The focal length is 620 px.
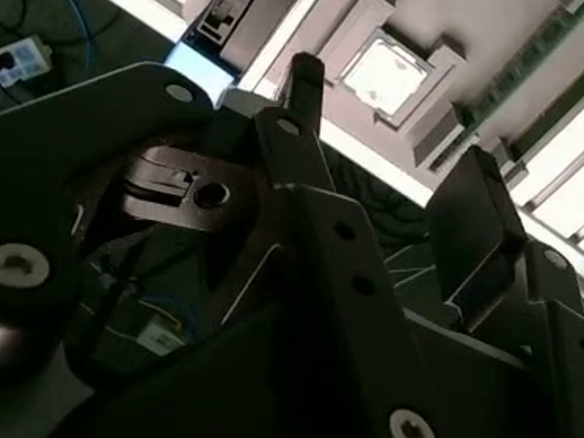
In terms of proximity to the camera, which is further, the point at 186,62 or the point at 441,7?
the point at 441,7

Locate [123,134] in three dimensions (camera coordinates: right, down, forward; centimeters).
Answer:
(-2.5, -1.3, 9.3)

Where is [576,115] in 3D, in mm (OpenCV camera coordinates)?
(158, -57, 331)

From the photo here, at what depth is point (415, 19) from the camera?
1.007 feet

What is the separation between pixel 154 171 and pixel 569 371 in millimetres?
69

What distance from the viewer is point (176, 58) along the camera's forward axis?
0.570 ft

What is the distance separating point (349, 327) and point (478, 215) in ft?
0.220

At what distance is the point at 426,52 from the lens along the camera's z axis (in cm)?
31.6

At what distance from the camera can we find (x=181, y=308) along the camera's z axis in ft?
5.001

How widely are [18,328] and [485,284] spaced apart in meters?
0.089

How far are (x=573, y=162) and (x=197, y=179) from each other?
308mm

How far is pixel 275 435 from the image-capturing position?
6.8cm

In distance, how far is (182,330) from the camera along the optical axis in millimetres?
1563

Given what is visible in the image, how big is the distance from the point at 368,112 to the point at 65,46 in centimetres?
100.2

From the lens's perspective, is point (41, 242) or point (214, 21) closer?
point (41, 242)

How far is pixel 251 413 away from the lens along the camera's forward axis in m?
0.069

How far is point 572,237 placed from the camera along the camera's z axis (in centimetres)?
38.5

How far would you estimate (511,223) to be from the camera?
125 millimetres

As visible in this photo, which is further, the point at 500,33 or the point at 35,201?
the point at 500,33

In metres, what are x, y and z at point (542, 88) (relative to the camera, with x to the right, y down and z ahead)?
(0.134, -0.070, 0.322)

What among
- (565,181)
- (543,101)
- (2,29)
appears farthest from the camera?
(2,29)

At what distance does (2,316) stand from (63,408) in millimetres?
13

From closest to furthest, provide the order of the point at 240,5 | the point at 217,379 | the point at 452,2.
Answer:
1. the point at 217,379
2. the point at 240,5
3. the point at 452,2
